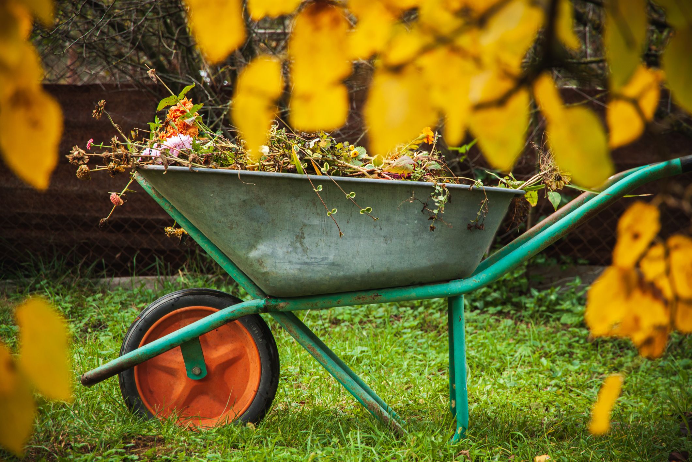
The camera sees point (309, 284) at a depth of 140 cm.
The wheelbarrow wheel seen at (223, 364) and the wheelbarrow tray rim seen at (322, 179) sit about 54 cm from each other.
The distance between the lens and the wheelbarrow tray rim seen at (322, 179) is 133 cm.
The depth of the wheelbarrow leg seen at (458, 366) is 149 cm.
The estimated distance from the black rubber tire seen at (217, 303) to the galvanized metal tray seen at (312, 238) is 33 cm.
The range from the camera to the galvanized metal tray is 137 cm.
